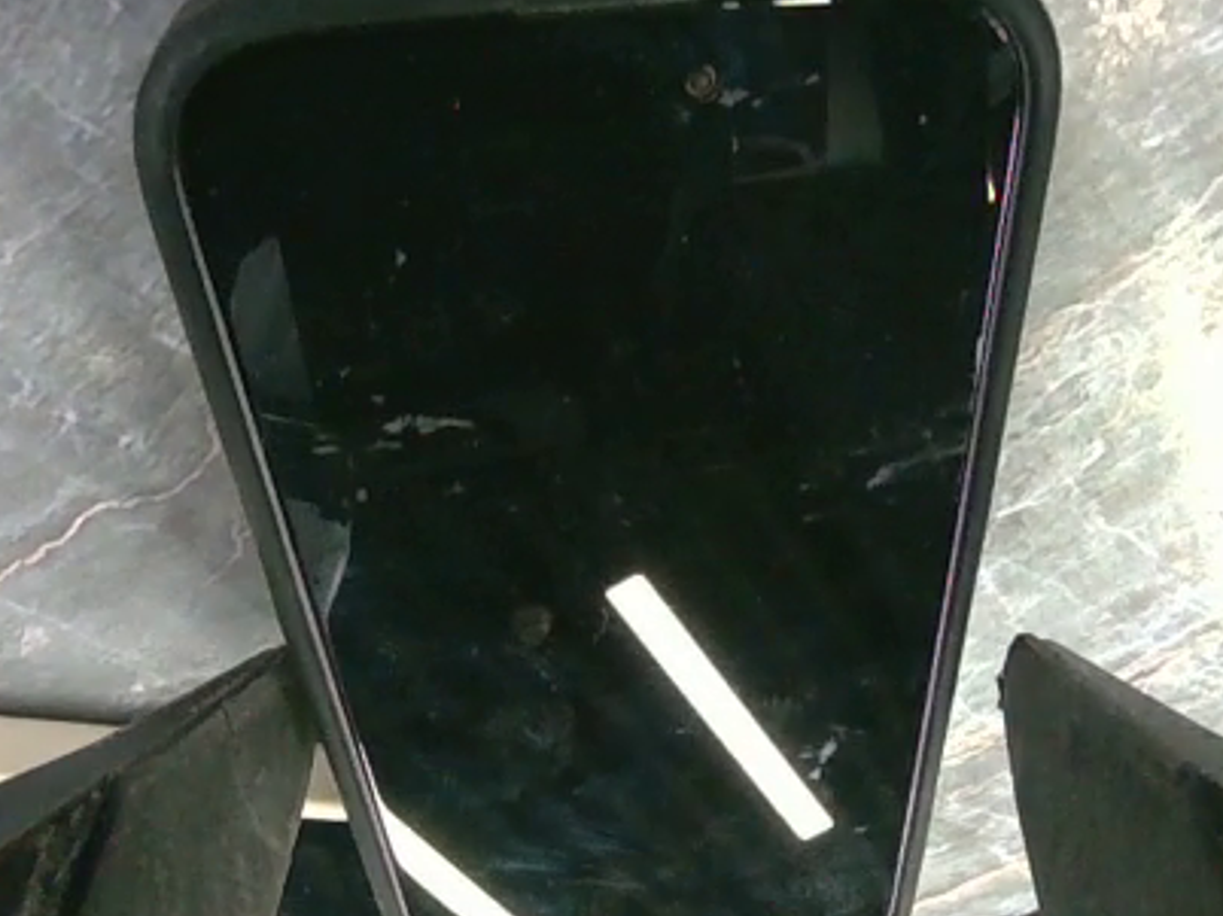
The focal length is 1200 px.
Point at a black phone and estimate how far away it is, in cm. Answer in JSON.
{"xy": [603, 254], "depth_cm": 10.4}
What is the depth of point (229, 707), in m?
0.12
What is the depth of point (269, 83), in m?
0.09
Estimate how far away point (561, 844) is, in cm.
15.7
